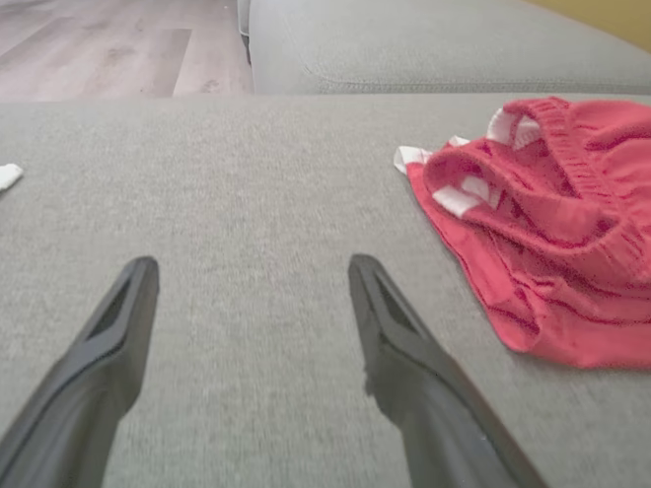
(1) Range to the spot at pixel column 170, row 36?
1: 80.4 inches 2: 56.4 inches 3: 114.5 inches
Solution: 1
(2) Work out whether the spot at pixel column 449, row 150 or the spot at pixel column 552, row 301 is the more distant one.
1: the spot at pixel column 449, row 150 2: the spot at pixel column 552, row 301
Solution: 1
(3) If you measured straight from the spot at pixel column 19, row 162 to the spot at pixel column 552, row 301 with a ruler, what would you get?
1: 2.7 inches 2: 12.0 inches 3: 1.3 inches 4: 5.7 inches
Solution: 2
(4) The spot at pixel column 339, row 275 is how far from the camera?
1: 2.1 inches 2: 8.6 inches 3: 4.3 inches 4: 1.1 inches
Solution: 2
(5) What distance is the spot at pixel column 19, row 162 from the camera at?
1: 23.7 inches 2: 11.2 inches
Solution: 2
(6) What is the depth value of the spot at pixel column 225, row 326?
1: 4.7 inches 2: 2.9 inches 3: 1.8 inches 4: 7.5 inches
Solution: 4
